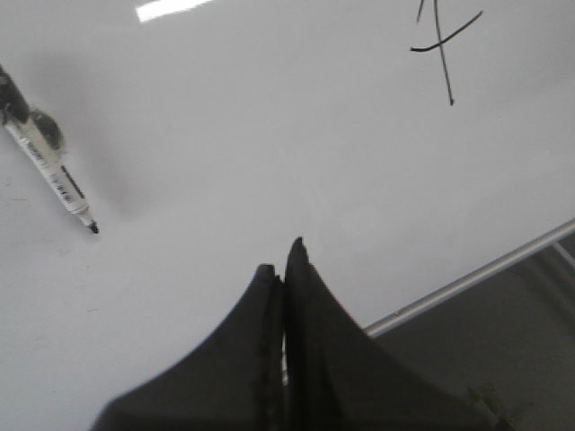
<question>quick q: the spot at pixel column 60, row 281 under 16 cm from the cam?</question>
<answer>Nope.</answer>
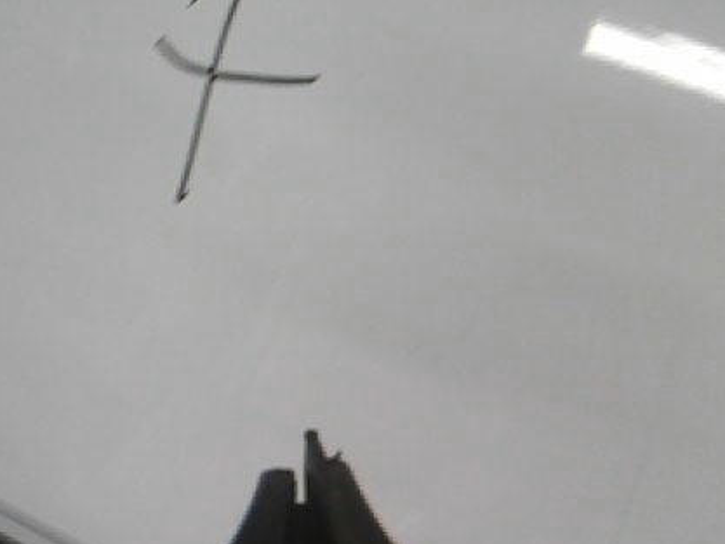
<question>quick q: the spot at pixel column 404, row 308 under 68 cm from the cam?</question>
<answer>Yep.</answer>
